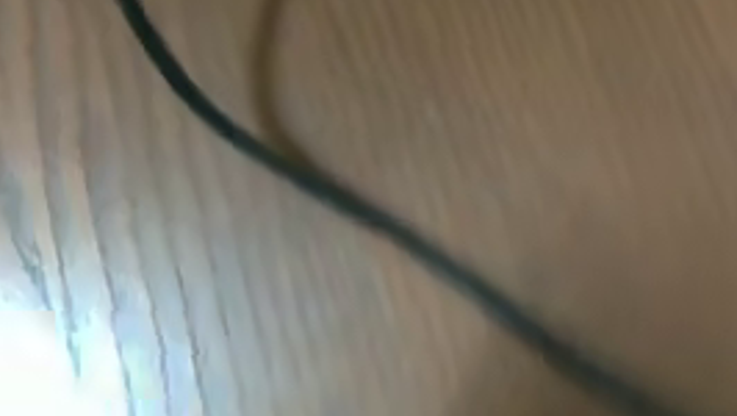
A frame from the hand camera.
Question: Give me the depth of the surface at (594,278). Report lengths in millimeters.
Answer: The surface at (594,278) sits about 206 mm away.

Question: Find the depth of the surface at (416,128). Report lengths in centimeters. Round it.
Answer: Maybe 21 cm.

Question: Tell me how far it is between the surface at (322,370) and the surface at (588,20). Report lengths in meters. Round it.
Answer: They're about 0.10 m apart.

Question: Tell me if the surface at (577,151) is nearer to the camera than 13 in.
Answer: yes

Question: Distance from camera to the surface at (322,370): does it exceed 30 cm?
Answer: no

